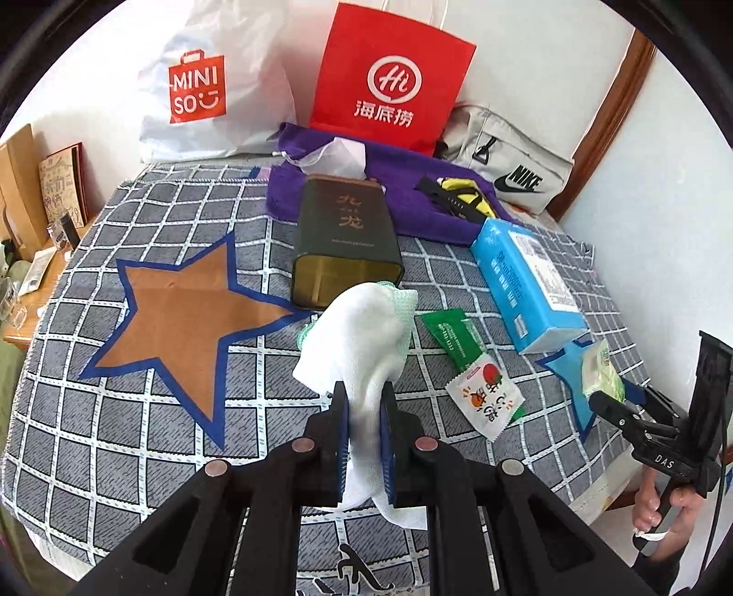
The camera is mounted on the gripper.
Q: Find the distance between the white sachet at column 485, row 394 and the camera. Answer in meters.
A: 0.210 meters
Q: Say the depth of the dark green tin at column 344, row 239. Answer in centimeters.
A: 19.5 centimeters
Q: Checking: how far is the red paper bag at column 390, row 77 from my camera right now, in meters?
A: 0.313 meters
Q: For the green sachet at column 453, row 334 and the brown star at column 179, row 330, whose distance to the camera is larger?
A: the green sachet
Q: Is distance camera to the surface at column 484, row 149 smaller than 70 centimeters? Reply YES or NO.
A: YES
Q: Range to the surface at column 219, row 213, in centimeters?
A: 26.7 centimeters
